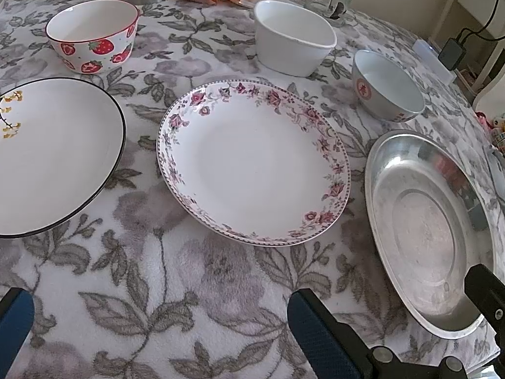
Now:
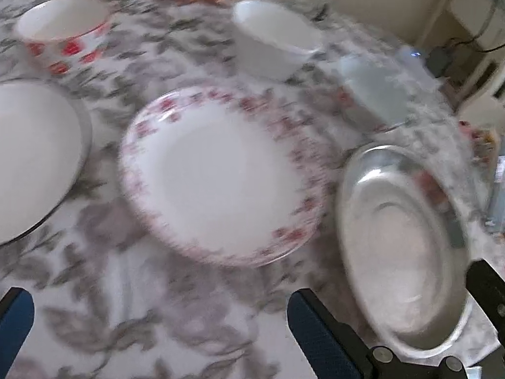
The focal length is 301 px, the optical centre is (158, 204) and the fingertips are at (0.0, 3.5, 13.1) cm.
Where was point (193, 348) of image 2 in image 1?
[230, 329]
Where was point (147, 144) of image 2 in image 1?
[180, 135]
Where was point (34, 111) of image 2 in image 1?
[69, 107]
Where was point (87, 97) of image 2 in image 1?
[118, 94]
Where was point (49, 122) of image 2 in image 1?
[84, 117]
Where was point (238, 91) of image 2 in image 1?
[263, 85]
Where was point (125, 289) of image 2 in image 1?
[163, 273]
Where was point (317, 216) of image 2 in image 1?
[344, 201]
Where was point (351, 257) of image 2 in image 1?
[378, 241]
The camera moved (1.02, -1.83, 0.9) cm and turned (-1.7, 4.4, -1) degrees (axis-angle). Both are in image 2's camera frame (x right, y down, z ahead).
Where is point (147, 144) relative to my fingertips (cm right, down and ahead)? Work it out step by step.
Match in image 1: (180, 135)
Lens distortion: small
With the camera's turn undone = (180, 135) rotated by (1.7, -4.4, 1) degrees = (158, 126)
Shift in y = 126 - 144 = -18 px
Pixels from centre = 126 - 204 = -78 px
Depth = (focal length × move down - pixels from centre × move ahead) / shift = (301 × (-1.83) - (-78) × 0.9) / (-18) = (-550.83 - (-70.2)) / (-18) = -480.63 / (-18) = 26.7 cm
Right of the camera = (x - centre x) × depth / focal length = (147 - 158) × 26.7 / 301 = -1.0 cm
Down from the camera = (y - centre y) × depth / focal length = (144 - 204) × 26.7 / 301 = -5.3 cm
From the fingertips = (right, down, depth) - fingertips = (-1.0, -5.3, 26.7) - (0.0, 3.5, 13.1) = (-1.0, -8.8, 13.6) cm
If I closed now, would that point be between the fingertips? no
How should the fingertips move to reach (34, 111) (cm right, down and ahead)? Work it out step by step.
Match in image 1: (69, 107)
Lens distortion: too large to triangulate
Depth by eye ≈ 27.6 cm
Right of the camera ≈ -12.6 cm
Down from the camera ≈ -9.4 cm
From the fingertips = (right, down, depth) - fingertips = (-12.6, -9.4, 27.6) - (0.0, 3.5, 13.1) = (-12.6, -12.9, 14.5) cm
If I closed now, would that point be between the fingertips? no
